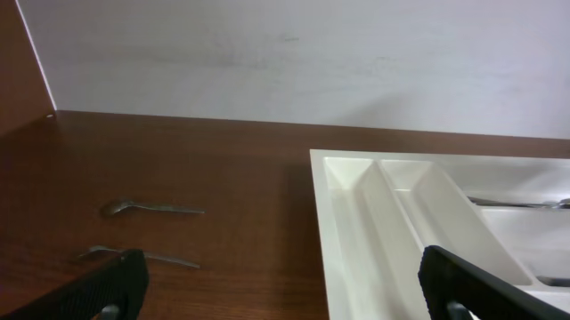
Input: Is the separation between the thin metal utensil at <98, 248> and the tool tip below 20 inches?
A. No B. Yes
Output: B. Yes
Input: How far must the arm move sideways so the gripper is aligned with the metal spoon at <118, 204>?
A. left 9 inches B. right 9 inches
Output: A. left 9 inches
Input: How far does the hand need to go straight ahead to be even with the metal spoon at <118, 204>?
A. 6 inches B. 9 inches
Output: B. 9 inches
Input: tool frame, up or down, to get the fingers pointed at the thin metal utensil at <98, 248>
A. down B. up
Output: A. down
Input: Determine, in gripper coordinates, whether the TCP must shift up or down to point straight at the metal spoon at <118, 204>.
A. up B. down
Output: B. down
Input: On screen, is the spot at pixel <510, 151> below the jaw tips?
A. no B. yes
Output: A. no
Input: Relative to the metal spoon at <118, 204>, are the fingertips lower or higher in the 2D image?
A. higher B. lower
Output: B. lower
